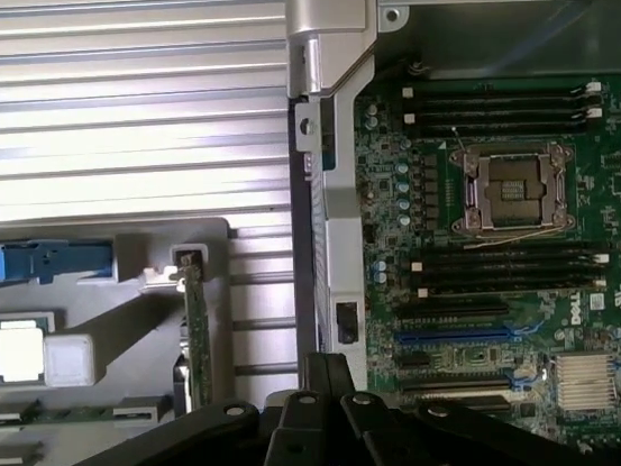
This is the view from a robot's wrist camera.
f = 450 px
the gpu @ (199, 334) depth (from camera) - 32.4 cm.
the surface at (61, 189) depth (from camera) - 37.1 cm.
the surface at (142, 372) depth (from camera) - 37.0 cm.
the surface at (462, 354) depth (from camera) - 36.7 cm.
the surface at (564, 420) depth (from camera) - 37.2 cm.
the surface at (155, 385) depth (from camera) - 37.2 cm.
